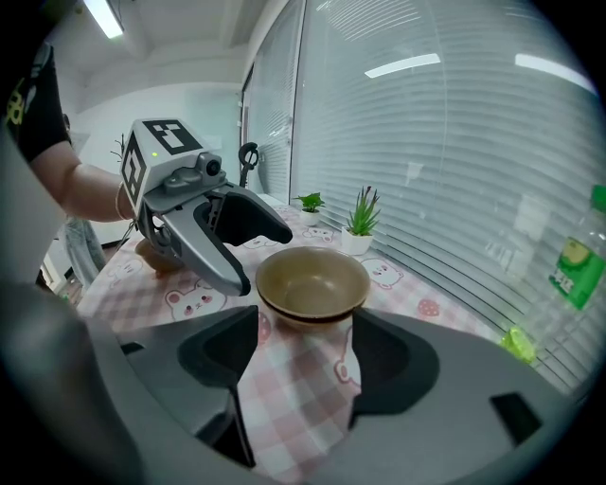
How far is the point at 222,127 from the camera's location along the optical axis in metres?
1.727

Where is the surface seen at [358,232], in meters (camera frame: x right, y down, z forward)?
(0.108, -0.009, 0.274)

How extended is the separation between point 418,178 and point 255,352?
0.374 m

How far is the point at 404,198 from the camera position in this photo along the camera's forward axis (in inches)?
10.26

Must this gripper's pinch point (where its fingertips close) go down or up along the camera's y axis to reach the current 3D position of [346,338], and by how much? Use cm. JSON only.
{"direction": "down", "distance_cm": 5.8}

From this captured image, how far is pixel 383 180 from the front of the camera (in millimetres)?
295

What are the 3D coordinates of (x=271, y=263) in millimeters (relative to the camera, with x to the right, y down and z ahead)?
(-33, 27, 139)

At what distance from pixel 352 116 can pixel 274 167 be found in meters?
0.611

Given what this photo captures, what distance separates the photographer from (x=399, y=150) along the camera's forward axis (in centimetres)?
24.2

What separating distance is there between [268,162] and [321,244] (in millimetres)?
834

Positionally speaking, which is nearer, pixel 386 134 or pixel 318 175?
pixel 386 134

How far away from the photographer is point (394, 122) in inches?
8.98

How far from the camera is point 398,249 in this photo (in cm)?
29.5

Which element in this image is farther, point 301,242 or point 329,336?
point 301,242

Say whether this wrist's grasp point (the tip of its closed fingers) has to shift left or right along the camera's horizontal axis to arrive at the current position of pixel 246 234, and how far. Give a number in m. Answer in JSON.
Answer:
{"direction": "left", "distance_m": 0.074}

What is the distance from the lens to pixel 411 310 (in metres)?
0.164

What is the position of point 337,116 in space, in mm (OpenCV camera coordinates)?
(100, -364, 351)

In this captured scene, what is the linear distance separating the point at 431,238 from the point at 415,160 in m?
0.157

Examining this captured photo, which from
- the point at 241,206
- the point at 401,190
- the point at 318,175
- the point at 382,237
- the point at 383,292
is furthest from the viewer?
the point at 318,175

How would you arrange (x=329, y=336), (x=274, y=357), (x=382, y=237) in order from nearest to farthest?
(x=274, y=357) < (x=329, y=336) < (x=382, y=237)

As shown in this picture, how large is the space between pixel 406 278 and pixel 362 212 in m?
0.150

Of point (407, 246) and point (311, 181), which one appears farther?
point (311, 181)

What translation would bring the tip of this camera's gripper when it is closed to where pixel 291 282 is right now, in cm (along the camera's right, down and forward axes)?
(-0.7, -0.3, 4.4)

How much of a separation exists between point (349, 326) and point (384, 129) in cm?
38.7

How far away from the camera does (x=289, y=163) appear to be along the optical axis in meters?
0.594

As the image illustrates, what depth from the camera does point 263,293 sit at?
0.133 metres

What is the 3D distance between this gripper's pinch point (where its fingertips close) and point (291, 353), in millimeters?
62
